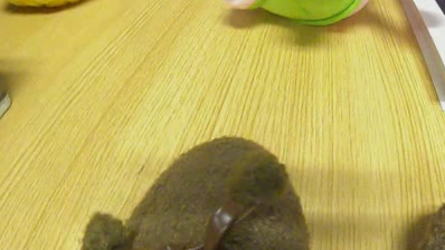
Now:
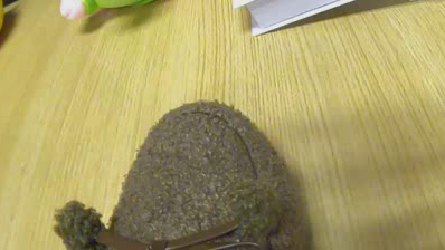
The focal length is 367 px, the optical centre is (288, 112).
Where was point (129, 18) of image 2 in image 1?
[287, 32]
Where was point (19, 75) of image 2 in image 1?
[125, 40]
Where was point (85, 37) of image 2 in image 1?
[231, 31]
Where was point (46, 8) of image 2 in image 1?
out of view
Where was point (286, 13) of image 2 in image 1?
out of view
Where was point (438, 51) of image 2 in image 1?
out of view
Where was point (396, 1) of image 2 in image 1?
out of view
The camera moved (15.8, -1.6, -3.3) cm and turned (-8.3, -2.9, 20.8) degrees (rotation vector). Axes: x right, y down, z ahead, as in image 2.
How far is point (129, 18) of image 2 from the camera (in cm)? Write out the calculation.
Same point in image 1: (287, 32)
Lens distortion: too large to triangulate
Depth ≈ 37.4 cm
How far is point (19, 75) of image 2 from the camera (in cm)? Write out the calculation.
Same point in image 1: (125, 40)
Lens distortion: too large to triangulate
Depth ≈ 35.8 cm
